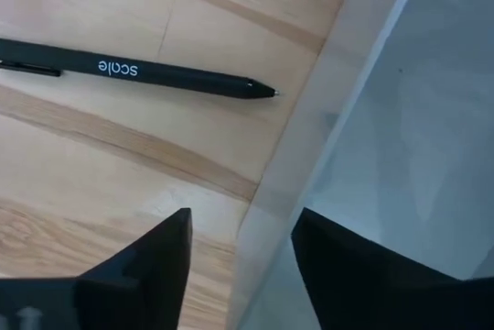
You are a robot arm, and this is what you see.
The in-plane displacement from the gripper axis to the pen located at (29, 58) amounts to 100 millimetres to the left and 57 millimetres up.
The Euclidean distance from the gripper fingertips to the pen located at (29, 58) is 128 millimetres.
